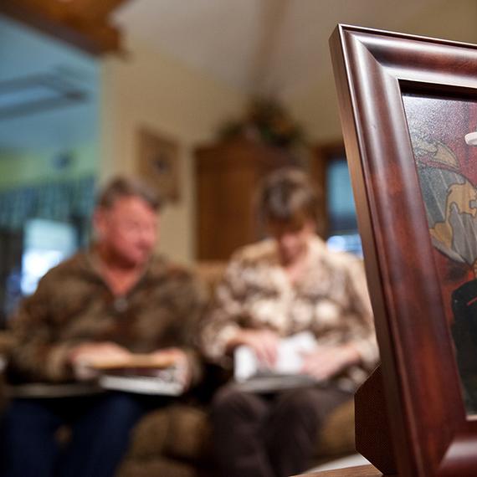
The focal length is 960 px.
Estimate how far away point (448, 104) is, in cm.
136.9
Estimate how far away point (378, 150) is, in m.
1.311
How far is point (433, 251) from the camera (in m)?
1.303
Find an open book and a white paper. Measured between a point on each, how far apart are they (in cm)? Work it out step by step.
Open book: at (140, 375), depth ≈ 248.2 cm
White paper: at (284, 357), depth ≈ 257.6 cm
Offset across the image ≈ 36.8 cm
Depth offset = 257.6 - 248.2 = 9.4 cm
Straight-line distance = √(offset across the image² + depth offset²) = √(36.8² + 9.4²) = 38.0 cm
